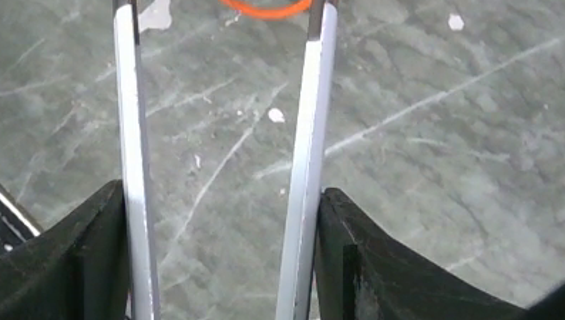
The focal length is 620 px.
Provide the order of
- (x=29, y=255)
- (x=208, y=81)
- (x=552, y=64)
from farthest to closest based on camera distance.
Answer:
(x=208, y=81) > (x=552, y=64) > (x=29, y=255)

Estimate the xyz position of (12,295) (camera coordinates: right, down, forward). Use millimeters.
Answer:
(-35, 17, 79)

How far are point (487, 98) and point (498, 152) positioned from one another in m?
0.026

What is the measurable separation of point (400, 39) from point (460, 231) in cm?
9.5

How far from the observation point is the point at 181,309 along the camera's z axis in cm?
32.6

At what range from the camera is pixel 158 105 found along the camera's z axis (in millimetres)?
315

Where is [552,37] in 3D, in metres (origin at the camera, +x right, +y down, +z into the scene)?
(0.122, -0.055, 0.280)

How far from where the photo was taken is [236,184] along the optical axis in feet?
1.027

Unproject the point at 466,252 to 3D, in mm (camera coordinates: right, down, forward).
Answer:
(86, 43, 298)

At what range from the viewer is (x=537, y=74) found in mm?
283

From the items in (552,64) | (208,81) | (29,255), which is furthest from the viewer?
(208,81)

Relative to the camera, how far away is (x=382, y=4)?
0.954 ft

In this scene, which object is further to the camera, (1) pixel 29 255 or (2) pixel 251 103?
(2) pixel 251 103

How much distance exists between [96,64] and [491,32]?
0.197 m

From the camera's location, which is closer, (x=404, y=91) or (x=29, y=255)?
(x=29, y=255)

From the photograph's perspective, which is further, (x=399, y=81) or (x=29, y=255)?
(x=399, y=81)

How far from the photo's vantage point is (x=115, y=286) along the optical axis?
123 millimetres

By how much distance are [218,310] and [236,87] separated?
11.5cm

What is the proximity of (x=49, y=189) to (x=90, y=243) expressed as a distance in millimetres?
244

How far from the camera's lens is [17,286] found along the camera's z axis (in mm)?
82

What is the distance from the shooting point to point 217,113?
12.22 inches

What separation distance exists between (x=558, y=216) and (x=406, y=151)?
0.243 ft

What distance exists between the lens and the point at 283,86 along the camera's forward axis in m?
0.303
